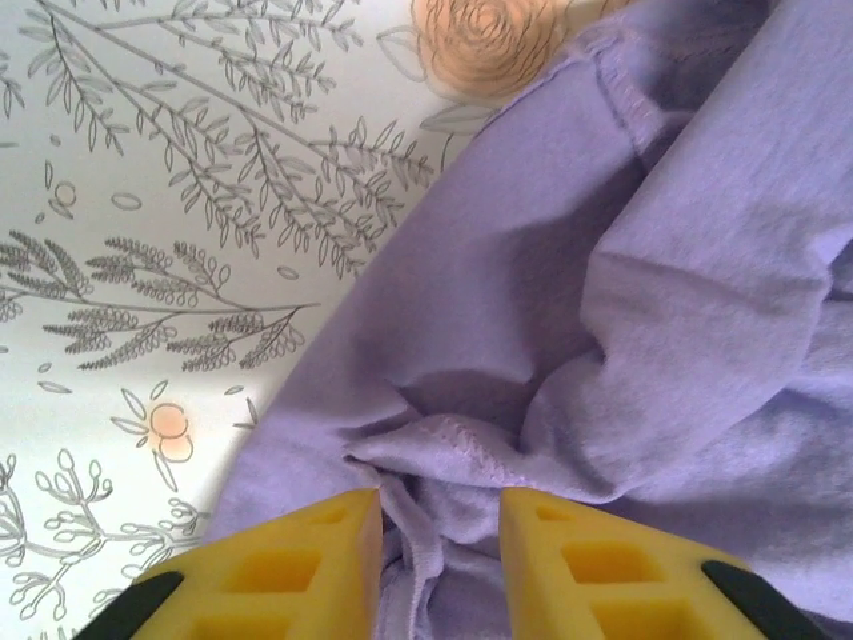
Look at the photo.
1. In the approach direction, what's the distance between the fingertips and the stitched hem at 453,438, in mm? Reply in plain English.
Projected onto the approach axis, the distance from the fingertips to the stitched hem at 453,438 comes to 33 millimetres.
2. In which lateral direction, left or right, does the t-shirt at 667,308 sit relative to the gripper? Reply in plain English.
To grasp the t-shirt at 667,308, the jaws have to slide right.
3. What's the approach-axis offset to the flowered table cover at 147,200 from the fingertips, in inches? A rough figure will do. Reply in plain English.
Ignoring sideways offset, the flowered table cover at 147,200 is ahead of the fingertips along the approach axis by 3 inches.
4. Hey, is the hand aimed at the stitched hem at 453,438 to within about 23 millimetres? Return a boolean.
true
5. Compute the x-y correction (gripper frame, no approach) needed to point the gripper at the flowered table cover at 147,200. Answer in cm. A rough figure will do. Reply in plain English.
Aligning the claw with the flowered table cover at 147,200 in the gripper's own frame takes 8 centimetres to the left and 4 centimetres up.
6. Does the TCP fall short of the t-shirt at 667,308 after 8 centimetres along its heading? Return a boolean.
false
